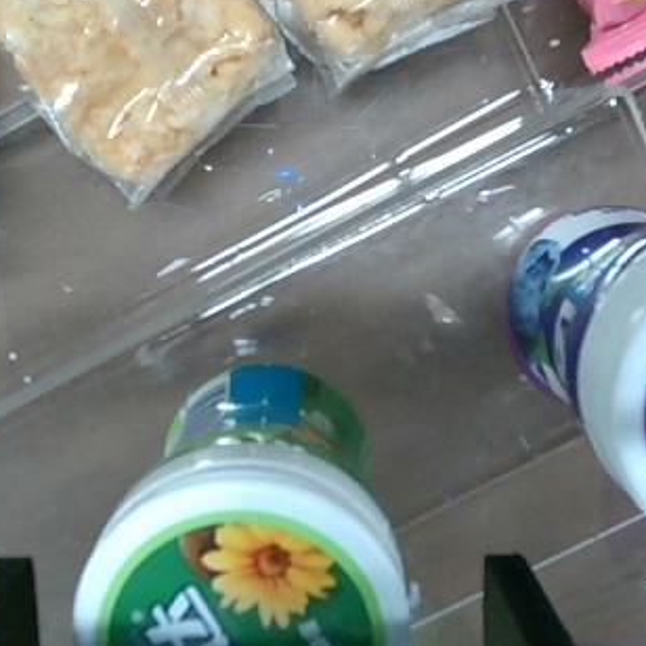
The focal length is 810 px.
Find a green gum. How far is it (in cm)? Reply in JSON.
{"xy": [244, 613], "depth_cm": 12.6}
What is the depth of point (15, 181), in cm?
28.5
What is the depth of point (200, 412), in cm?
18.6
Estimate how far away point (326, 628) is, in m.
0.125
